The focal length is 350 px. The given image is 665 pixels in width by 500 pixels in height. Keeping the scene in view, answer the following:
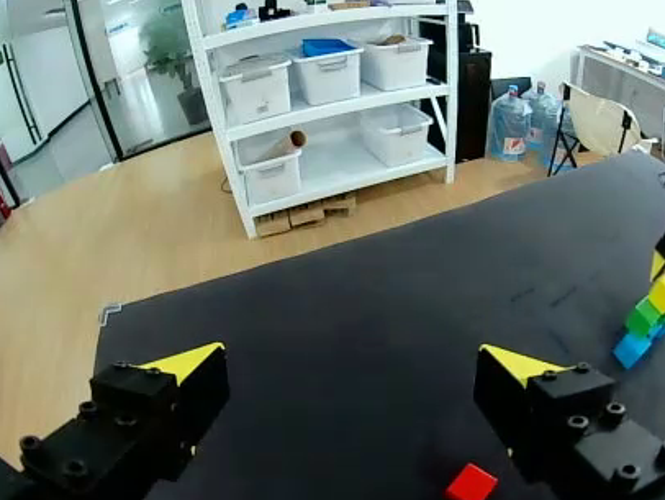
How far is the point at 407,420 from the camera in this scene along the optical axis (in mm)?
284

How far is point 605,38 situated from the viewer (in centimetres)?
181.7

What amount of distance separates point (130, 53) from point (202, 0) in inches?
55.72

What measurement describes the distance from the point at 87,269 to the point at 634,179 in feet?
7.71

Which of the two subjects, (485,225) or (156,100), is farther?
(156,100)

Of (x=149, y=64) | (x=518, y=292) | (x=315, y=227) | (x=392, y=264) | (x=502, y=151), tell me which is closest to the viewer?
(x=518, y=292)

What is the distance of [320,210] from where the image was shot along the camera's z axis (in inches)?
66.37

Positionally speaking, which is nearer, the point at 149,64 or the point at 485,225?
the point at 485,225

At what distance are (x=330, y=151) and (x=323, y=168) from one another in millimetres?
165

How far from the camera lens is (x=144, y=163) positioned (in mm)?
2564

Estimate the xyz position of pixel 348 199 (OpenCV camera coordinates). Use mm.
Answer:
(78, -256, 1728)

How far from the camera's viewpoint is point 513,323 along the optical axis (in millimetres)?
339

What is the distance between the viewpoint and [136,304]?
0.43 m

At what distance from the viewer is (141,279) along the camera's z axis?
153.7 centimetres

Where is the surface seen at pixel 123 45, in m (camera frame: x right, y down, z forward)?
(-1.768, -1.640, 2.093)

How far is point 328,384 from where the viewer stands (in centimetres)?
32.3

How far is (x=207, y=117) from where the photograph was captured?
107.65 inches

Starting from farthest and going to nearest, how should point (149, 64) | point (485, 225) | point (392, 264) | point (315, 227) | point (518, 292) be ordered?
1. point (149, 64)
2. point (315, 227)
3. point (485, 225)
4. point (392, 264)
5. point (518, 292)

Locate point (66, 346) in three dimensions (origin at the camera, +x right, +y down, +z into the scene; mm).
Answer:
(-1258, 482, 1226)

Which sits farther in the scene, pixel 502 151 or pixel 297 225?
pixel 502 151

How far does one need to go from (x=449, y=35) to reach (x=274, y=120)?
2.968 feet

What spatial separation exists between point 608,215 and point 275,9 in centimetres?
149.3

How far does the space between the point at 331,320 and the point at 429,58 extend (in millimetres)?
1727
